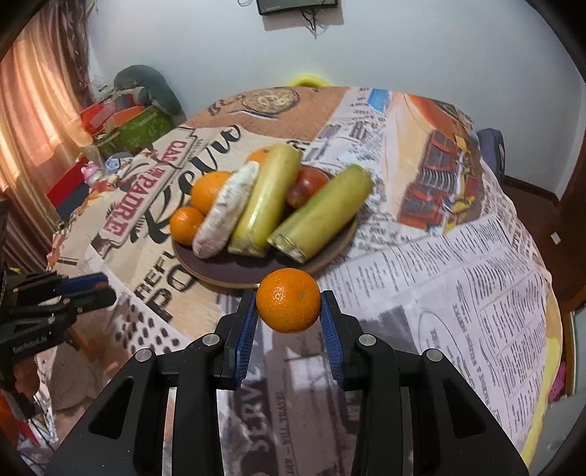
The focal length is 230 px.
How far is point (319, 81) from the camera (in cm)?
97.8
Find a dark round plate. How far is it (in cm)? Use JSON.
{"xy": [234, 271], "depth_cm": 18.9}
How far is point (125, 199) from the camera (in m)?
0.29
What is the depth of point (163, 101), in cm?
112.3
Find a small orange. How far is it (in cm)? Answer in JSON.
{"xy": [288, 294], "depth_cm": 10.4}
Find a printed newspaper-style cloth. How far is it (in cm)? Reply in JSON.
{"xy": [442, 266], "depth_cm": 16.6}
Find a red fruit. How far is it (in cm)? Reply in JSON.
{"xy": [312, 179], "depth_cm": 21.1}
